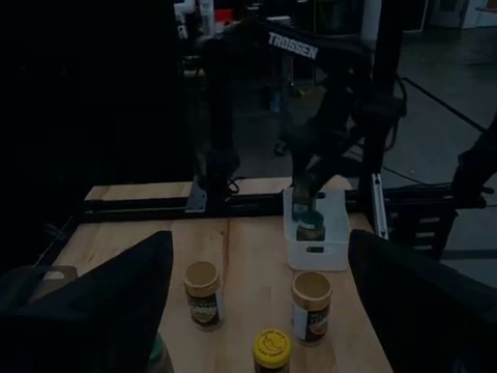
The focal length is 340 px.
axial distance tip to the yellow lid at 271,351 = 8.8 inches
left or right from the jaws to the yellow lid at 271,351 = Right
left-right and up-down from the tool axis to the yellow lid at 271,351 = 1.4 inches to the right, 10.8 inches down
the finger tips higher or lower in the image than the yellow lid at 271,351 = Higher
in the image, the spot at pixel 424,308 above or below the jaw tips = Below
